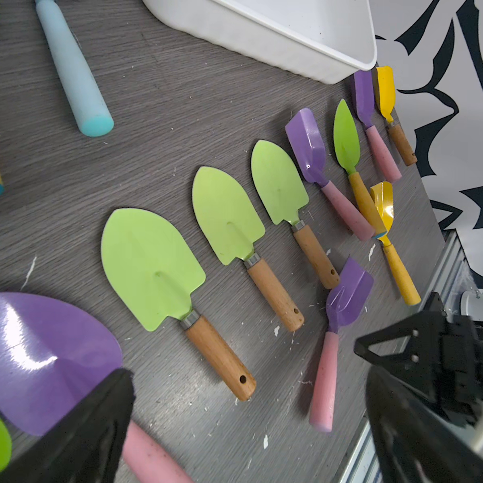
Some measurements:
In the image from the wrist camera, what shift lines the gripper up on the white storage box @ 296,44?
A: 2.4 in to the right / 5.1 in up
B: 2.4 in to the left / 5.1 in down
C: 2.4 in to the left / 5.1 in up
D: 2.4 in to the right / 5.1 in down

A: 2.4 in to the right / 5.1 in up

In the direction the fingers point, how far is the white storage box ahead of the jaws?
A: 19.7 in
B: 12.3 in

B: 12.3 in

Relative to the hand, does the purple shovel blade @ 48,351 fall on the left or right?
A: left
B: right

A: left

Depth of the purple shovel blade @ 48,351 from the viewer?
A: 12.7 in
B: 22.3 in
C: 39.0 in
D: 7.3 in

D: 7.3 in

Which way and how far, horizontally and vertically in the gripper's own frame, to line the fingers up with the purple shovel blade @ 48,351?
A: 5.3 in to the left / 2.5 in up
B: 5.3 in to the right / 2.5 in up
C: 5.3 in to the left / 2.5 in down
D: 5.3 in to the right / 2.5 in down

C: 5.3 in to the left / 2.5 in down

